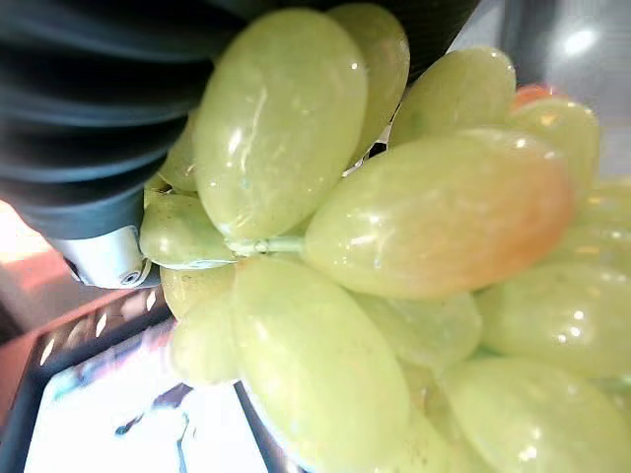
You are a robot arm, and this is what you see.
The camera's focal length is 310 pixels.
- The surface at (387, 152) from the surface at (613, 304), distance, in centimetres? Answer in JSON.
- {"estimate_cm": 4.6}
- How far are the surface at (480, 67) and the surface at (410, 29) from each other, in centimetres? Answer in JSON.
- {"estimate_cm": 2.0}
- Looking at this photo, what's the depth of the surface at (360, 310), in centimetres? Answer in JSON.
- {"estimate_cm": 6.2}
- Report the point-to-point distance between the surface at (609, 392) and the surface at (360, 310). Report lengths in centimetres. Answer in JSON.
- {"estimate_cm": 4.7}
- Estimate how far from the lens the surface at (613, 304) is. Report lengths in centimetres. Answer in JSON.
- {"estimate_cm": 5.2}
